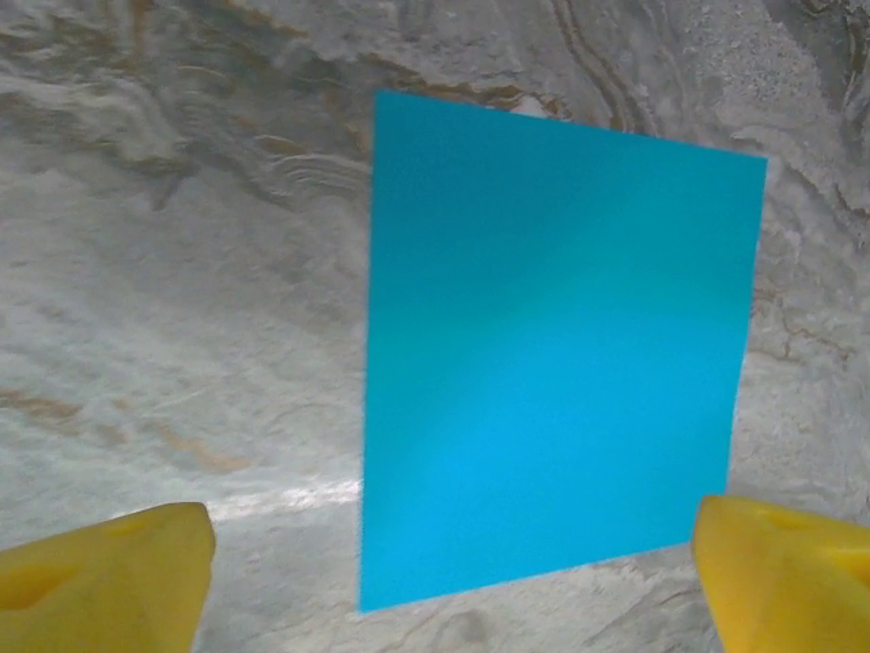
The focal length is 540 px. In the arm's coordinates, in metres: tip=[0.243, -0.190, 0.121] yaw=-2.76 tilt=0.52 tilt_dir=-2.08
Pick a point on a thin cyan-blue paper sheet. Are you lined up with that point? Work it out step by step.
Thin cyan-blue paper sheet: at (560, 293)
Spot straight below the gripper: (326, 390)
Offset right in the image ~ 0.098 m
Offset up in the image ~ 0.032 m
Image right, in the arm's axes = (cos(yaw), sin(yaw)) = (cos(-2.76), sin(-2.76)) = (-0.928, -0.372)
Image up, in the arm's axes = (-sin(yaw), cos(yaw)) = (0.372, -0.928)
Move = offset right * image right + offset up * image up = 0.098 * (-0.928, -0.372) + 0.032 * (0.372, -0.928) = (-0.079, -0.066) m
Target = tip + move = (0.243, -0.190) + (-0.079, -0.066) = (0.164, -0.256) m
Distance to move = sqrt((-0.079)**2 + (-0.066)**2) = 0.103 m
Lined up (within 0.02 m)? 0.103 >= 0.02, so no
